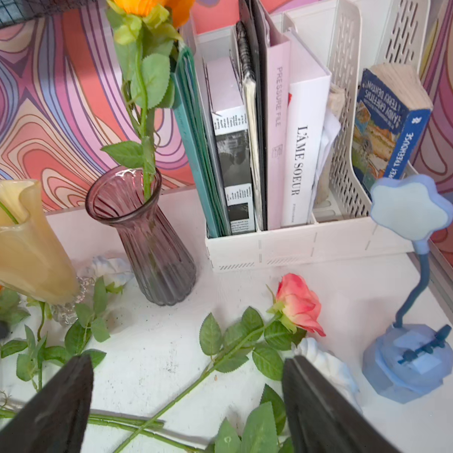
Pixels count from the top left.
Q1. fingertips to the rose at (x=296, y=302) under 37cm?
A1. Yep

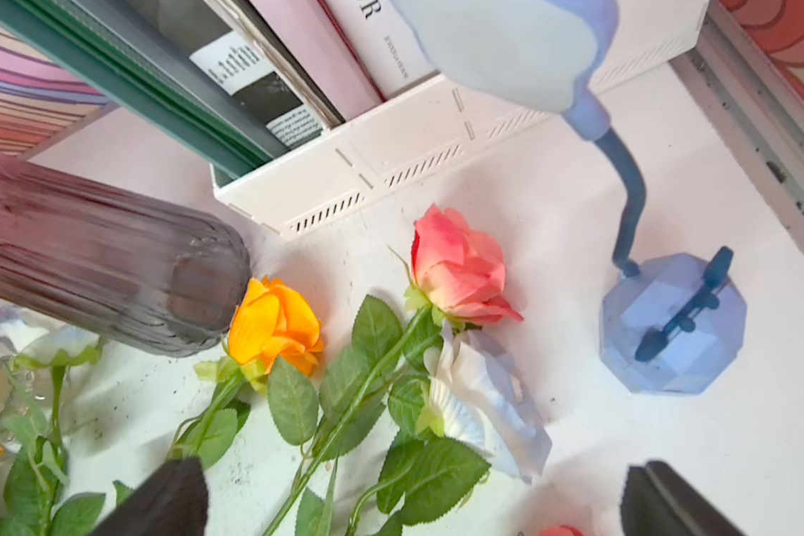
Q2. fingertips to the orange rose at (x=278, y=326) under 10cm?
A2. Nope

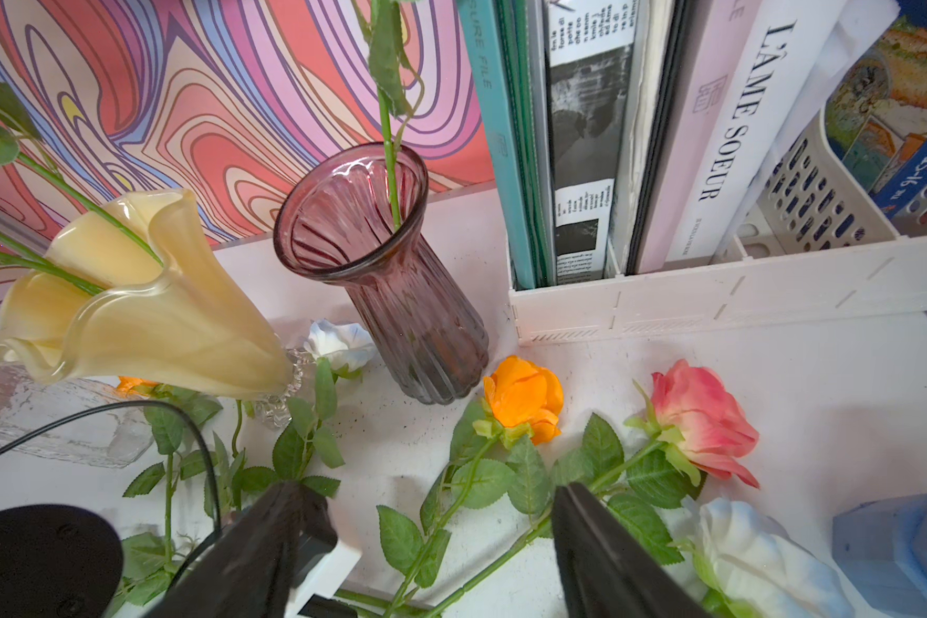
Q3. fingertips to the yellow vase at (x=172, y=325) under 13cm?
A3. Nope

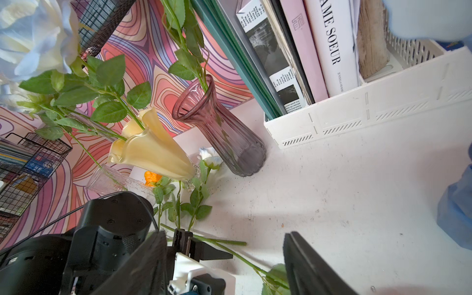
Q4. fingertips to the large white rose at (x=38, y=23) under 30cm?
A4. Yep

